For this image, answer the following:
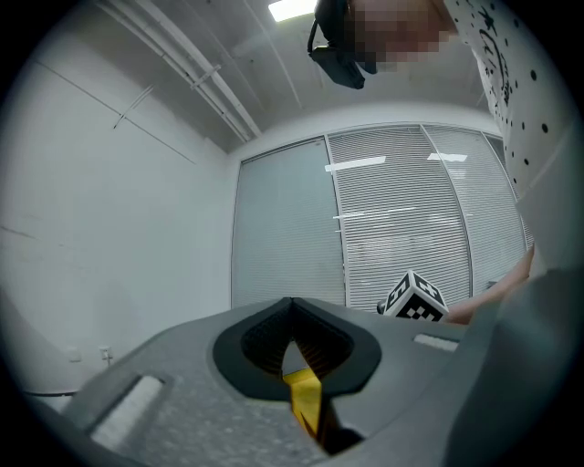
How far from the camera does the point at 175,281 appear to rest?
0.82 m

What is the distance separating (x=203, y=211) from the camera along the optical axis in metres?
1.17

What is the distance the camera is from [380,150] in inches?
39.26

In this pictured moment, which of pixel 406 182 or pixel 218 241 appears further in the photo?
pixel 218 241

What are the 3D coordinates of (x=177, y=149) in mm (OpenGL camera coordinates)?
(-1021, 734, -913)

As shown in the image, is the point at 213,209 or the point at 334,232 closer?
the point at 334,232

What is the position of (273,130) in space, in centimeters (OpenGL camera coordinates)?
(-22.4, 122.3, -145.8)

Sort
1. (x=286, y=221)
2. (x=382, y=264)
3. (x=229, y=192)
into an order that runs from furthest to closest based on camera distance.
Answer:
1. (x=229, y=192)
2. (x=286, y=221)
3. (x=382, y=264)

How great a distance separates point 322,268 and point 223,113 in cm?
184.3

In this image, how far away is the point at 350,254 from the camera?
952 mm

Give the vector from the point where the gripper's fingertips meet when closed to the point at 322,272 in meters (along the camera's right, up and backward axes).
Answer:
(0.223, -0.257, -0.885)

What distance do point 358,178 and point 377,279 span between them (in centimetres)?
79.9

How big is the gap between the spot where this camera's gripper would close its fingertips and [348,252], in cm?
94.8

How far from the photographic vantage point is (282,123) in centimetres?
143.9

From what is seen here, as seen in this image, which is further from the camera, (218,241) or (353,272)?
(218,241)

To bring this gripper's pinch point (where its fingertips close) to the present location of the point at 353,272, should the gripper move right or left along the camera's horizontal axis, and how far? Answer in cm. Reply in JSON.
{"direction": "right", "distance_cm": 43.6}

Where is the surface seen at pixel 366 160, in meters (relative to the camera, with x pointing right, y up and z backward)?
(0.640, 0.602, -1.025)

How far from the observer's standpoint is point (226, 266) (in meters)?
1.27

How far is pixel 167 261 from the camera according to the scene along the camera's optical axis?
31.29 inches

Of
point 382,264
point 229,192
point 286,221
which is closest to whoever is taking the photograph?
point 382,264

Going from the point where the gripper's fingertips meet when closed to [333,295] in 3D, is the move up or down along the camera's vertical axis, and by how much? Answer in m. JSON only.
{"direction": "down", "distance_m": 0.423}

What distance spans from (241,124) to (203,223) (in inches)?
49.40

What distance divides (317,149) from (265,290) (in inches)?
54.77

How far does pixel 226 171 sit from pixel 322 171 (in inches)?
45.66

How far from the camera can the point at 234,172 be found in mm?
1485

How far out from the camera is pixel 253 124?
135.4 centimetres

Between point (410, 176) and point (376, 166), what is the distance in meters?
0.30
